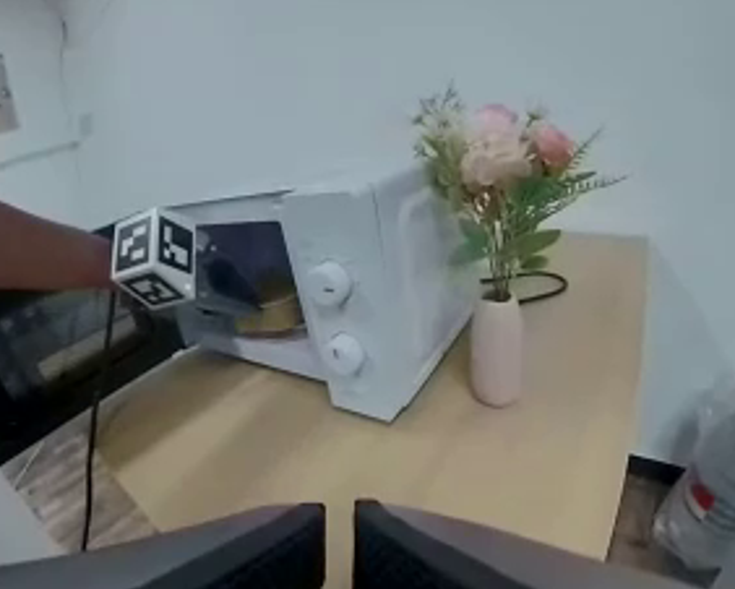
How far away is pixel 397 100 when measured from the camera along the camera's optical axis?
40.68 inches

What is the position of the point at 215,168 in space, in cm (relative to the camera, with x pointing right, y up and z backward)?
(-65.0, 54.9, -158.3)

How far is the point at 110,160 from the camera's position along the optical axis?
6.954ft

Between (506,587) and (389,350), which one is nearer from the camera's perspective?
(506,587)

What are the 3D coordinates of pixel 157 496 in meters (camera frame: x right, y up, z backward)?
(-0.215, -0.210, -0.347)

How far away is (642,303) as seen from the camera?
55.9cm

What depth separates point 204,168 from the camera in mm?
1626

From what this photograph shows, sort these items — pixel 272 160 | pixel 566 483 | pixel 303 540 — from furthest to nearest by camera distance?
pixel 272 160
pixel 566 483
pixel 303 540

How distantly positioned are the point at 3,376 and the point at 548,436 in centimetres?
65.8

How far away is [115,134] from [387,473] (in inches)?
98.09

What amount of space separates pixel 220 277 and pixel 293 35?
104.9 centimetres

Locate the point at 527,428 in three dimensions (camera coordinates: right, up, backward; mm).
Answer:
(163, -134, -373)

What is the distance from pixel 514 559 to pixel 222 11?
68.10 inches

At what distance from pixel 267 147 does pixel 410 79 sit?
0.619m

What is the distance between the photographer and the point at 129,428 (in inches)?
17.93

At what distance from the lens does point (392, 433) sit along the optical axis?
0.398m

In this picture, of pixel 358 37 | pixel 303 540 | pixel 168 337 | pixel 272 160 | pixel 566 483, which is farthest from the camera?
pixel 272 160

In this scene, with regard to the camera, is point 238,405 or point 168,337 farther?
point 168,337

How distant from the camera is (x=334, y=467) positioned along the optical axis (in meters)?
0.365

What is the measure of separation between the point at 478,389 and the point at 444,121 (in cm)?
28.2

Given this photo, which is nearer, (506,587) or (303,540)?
(506,587)

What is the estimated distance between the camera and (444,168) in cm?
37.2

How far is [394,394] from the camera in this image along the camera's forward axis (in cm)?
39.0
